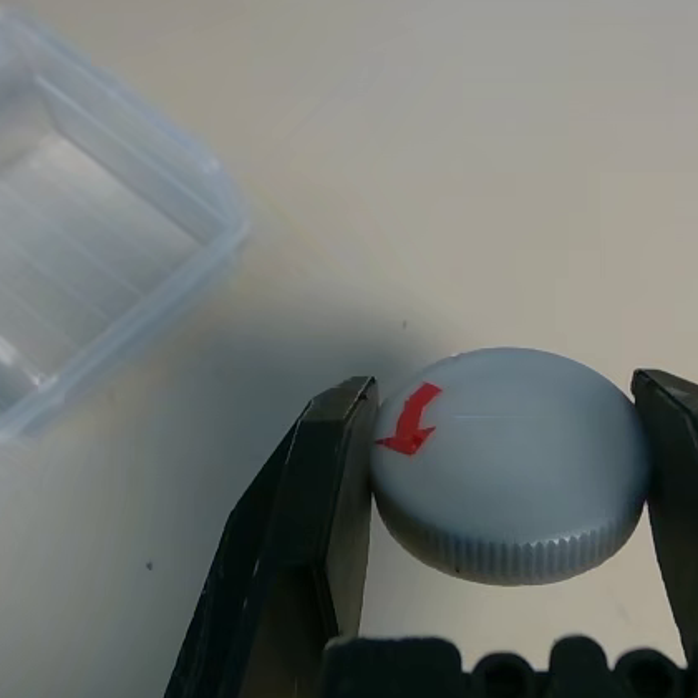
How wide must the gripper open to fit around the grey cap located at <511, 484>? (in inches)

1.8 inches

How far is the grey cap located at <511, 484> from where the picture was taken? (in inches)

Estimated at 4.1 inches.

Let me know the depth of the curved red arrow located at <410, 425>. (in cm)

The camera is 11.3 centimeters from the curved red arrow located at <410, 425>.

